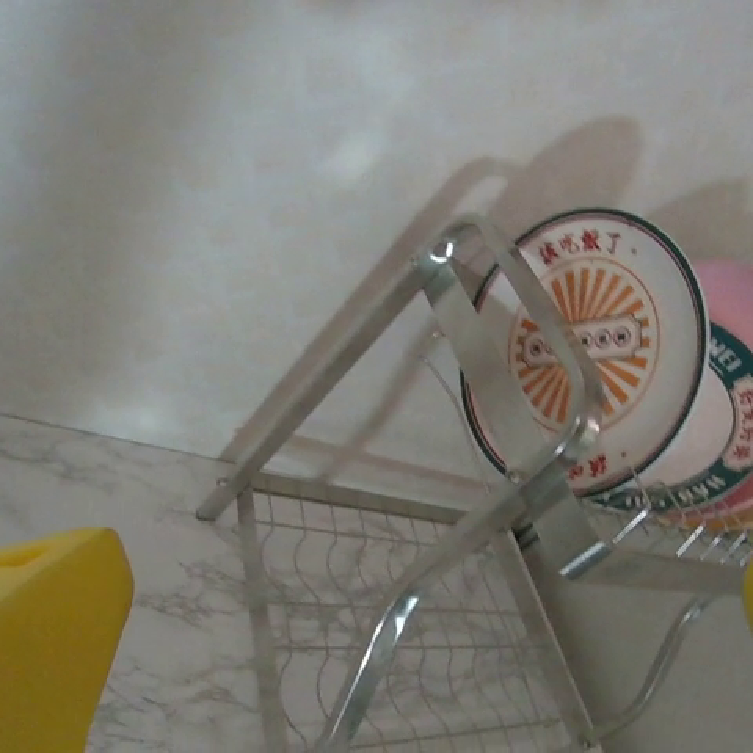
lateral offset of the pink plate located at column 752, row 301 from the gripper fingers?
a. 22.8 cm left b. 22.8 cm right
b. 22.8 cm right
What is the depth gap between the gripper fingertips and the pink plate located at column 752, row 301, along the approach direction only?
a. 35.1 cm b. 108.8 cm c. 61.8 cm
a. 35.1 cm
